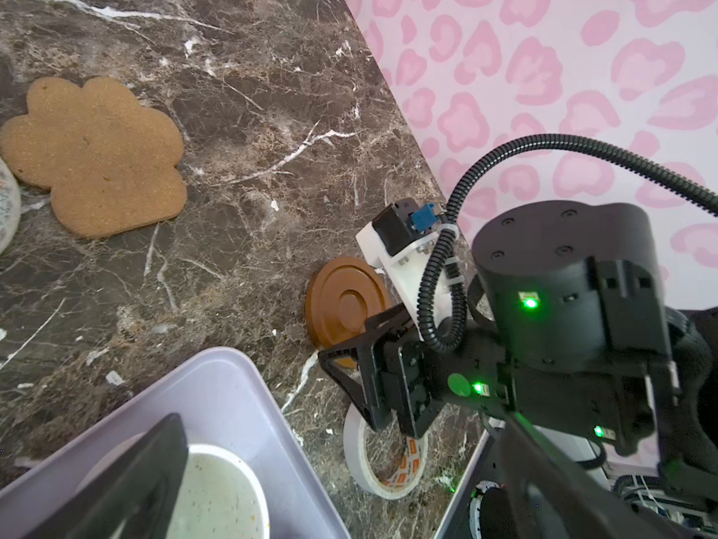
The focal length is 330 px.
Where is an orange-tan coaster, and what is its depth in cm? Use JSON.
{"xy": [90, 146], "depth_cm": 25.1}
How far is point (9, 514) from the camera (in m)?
0.179
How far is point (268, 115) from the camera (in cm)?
36.5
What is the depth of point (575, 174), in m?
0.477
